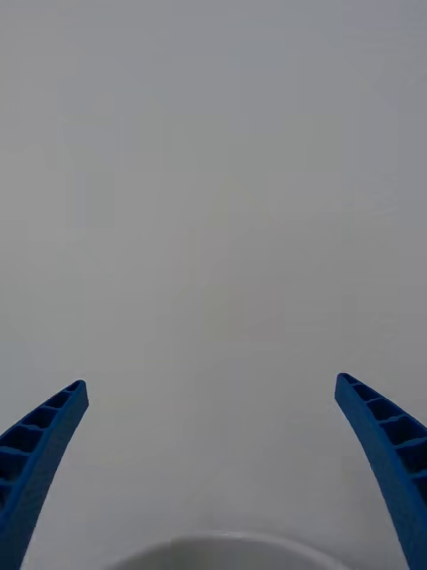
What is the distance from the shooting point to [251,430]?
0.755ft

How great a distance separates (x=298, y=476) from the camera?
8.46 inches

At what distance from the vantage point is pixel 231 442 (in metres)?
0.234

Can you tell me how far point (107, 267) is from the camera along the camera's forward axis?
0.288 meters

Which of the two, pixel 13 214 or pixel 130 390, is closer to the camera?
pixel 130 390

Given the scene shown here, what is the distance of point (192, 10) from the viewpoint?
26.2 cm

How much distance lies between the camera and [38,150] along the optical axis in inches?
12.56

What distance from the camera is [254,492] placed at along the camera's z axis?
0.226 metres

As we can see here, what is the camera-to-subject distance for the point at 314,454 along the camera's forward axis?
0.698 feet

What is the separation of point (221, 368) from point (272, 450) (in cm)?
6.1

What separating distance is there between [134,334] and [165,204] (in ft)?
0.342

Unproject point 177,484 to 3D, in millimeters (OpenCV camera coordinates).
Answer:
(-26, 145, 254)

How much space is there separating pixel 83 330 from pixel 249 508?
0.188 meters

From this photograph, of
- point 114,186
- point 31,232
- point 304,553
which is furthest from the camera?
point 31,232

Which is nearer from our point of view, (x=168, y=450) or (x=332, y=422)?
(x=332, y=422)

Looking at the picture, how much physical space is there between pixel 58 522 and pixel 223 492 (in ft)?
0.605

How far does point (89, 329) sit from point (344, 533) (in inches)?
9.16

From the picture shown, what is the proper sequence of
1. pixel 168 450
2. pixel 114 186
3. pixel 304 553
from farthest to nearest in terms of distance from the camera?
1. pixel 114 186
2. pixel 168 450
3. pixel 304 553

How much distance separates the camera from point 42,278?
0.328 metres

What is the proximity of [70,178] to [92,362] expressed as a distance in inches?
6.36

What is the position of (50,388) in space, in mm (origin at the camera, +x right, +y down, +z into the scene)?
(-153, 97, 328)

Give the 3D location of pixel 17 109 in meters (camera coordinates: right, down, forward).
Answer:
(-0.186, -0.168, 0.329)

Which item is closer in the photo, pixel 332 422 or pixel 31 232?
pixel 332 422
